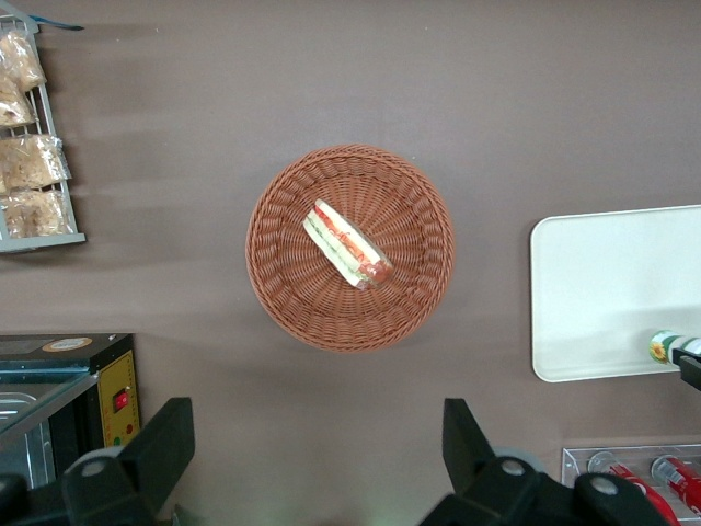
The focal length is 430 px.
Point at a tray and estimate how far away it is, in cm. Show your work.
Pixel: (617, 276)
Endpoints: (615, 213), (618, 375)
Apparent span = √((618 - 615)² + (375 - 213)²) = 162 px
Real span ≈ 24.9 cm
Distance = focal length × real span / apparent span = 430 × 24.9 / 162 = 66.1 cm
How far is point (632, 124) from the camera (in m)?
0.60
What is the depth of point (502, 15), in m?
0.58
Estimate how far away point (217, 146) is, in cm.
59.7
